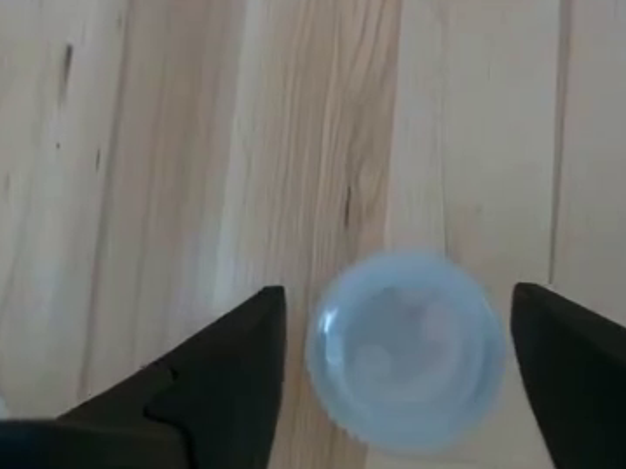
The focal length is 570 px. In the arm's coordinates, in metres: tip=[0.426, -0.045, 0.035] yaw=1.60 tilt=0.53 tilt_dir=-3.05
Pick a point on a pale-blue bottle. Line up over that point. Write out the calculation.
Pale-blue bottle: pixel (403, 353)
Spot straight below the gripper: (393, 314)
Offset right in the picture ≈ 0.003 m
Offset up in the picture ≈ -0.009 m
Picture right, in the arm's axes = (cos(yaw), sin(yaw)) = (cos(1.60), sin(1.60)) = (-0.029, 1.000)
Picture up, in the arm's axes = (-sin(yaw), cos(yaw)) = (-1.000, -0.029)
Move = offset right * picture right + offset up * picture up = 0.003 * (-0.029, 1.000) + (-0.009) * (-1.000, -0.029) = (0.009, 0.003) m
Goal = tip + move = (0.426, -0.045) + (0.009, 0.003) = (0.435, -0.042) m
Distance to move = sqrt(0.009^2 + 0.003^2) = 0.009 m
Lined up already (within 0.02 m)? 0.009 < 0.02, so yes
